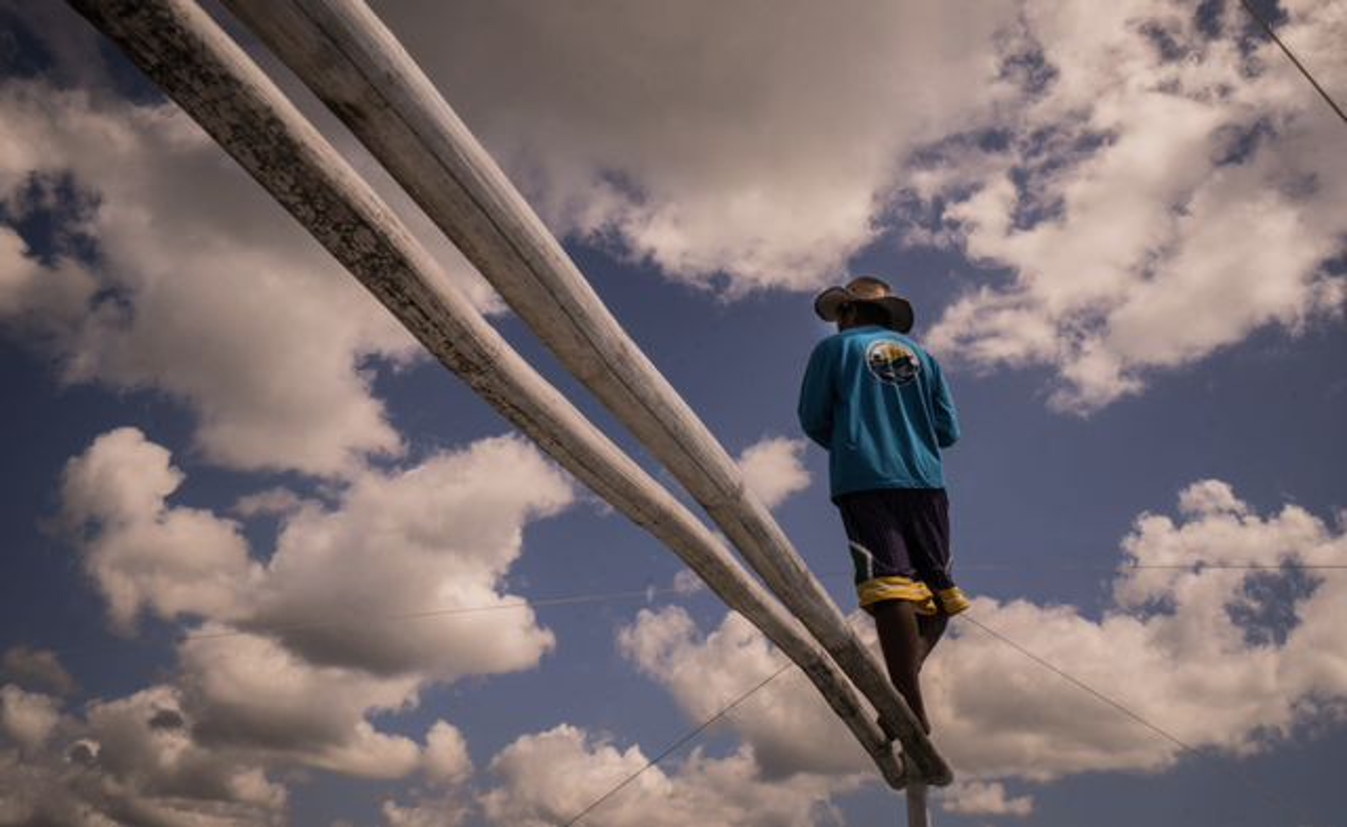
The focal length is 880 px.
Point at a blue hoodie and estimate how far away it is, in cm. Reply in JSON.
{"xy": [878, 411], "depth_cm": 314.0}
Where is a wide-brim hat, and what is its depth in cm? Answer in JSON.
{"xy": [868, 295], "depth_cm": 360.4}
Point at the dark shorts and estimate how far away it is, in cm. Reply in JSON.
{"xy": [901, 548], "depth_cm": 303.0}
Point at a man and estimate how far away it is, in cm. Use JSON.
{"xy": [889, 470], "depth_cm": 305.9}
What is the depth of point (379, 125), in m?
1.382
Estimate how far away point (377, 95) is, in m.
1.357
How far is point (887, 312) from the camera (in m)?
3.612
